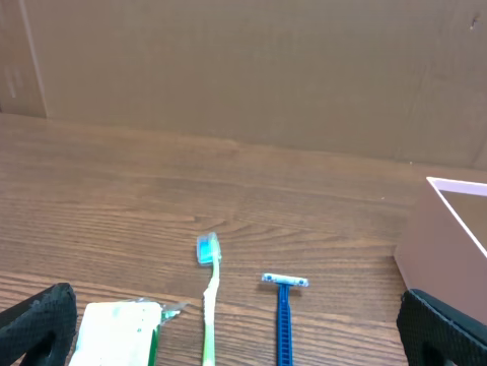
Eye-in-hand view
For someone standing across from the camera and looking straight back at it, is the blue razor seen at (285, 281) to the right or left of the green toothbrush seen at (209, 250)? left
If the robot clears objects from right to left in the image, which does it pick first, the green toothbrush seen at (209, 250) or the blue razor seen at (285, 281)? the blue razor
